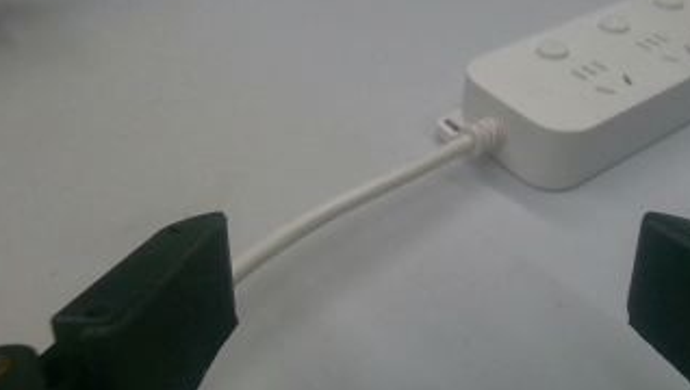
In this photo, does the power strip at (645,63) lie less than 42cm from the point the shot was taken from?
Yes
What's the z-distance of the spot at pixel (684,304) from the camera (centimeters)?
The spot at pixel (684,304) sits about 7.7cm away.
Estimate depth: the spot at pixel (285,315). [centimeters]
It's roughly 16.2cm from the lens.
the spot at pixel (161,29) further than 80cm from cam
No
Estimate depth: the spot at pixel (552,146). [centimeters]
Looks like 17.4cm.
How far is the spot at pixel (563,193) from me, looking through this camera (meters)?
Looks like 0.188m.
